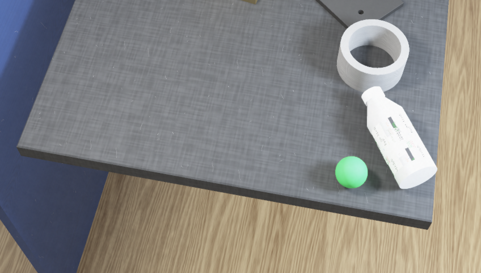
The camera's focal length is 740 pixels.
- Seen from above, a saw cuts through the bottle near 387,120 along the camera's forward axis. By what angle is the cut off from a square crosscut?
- 69 deg.
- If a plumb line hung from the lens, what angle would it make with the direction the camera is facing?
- 30 deg.
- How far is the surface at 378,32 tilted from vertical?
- 0 deg.
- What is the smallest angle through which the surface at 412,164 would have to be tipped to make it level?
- 20 deg.
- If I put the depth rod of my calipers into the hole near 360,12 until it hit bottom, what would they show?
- 0.7 centimetres.
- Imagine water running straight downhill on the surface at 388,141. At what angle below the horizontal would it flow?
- 47 deg.
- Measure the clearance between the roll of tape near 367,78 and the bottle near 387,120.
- 1.2 centimetres.
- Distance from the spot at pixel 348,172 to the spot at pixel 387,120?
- 9.1 centimetres.
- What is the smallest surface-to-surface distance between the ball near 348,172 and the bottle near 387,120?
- 2.9 centimetres.
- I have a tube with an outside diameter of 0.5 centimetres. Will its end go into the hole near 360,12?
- Yes.
